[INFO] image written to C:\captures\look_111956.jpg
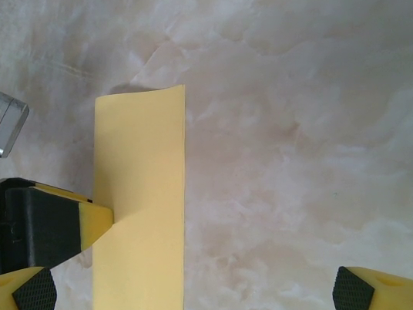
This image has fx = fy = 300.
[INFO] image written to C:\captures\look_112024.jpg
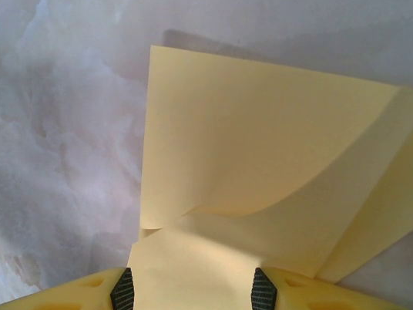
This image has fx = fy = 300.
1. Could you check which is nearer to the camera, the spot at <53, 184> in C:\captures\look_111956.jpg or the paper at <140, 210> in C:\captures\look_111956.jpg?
the paper at <140, 210> in C:\captures\look_111956.jpg
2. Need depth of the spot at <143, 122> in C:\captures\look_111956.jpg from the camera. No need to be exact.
10 in
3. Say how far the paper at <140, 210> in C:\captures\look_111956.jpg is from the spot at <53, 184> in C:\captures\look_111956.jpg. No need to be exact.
6 in
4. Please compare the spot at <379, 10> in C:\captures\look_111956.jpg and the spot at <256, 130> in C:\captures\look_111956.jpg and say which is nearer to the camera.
the spot at <379, 10> in C:\captures\look_111956.jpg
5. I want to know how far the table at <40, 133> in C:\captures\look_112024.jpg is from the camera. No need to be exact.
6 in
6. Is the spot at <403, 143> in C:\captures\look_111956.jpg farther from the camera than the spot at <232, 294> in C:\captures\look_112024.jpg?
yes
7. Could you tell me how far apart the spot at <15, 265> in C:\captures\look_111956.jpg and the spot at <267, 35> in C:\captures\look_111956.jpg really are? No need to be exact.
9 in
